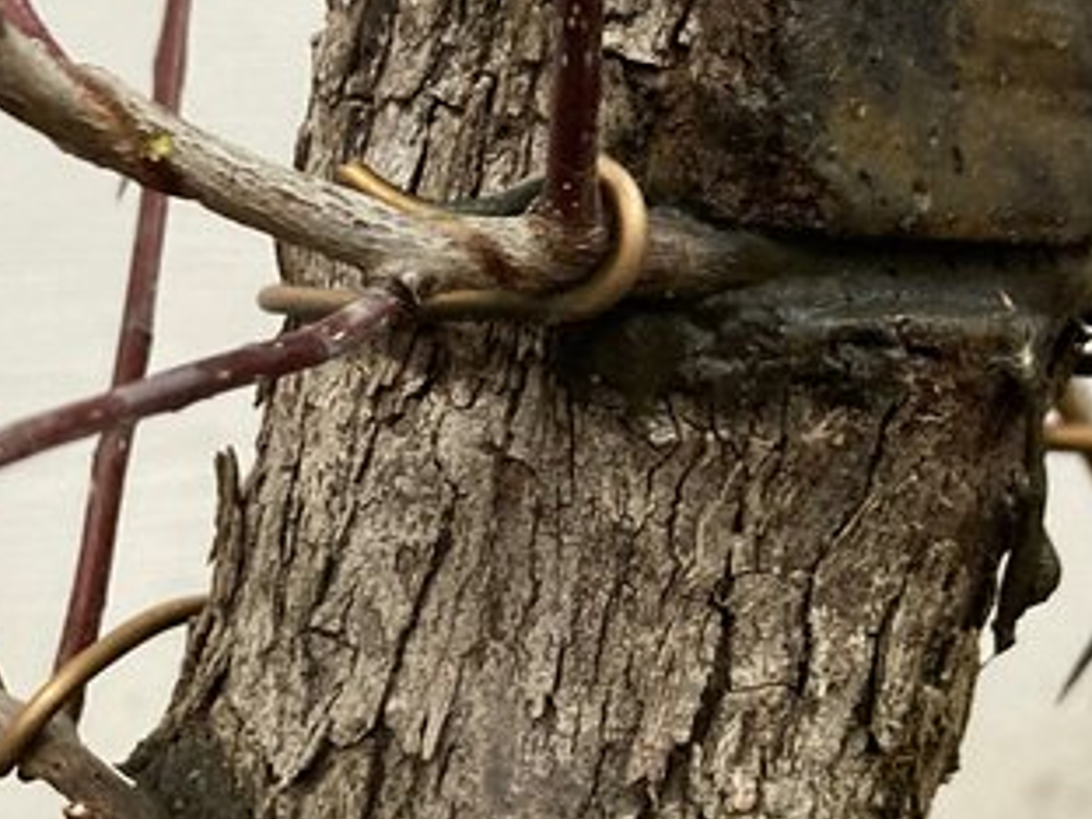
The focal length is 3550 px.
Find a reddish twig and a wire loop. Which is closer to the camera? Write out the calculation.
Reddish twig: pixel (176, 33), depth: about 41.5 cm
Wire loop: pixel (495, 299), depth: about 28.8 cm
Comparison: 28.8 < 41.5
Answer: wire loop
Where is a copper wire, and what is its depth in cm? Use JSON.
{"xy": [82, 677], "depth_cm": 32.2}
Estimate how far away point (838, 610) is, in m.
0.32
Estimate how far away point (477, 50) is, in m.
0.33
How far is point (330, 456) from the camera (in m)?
0.33
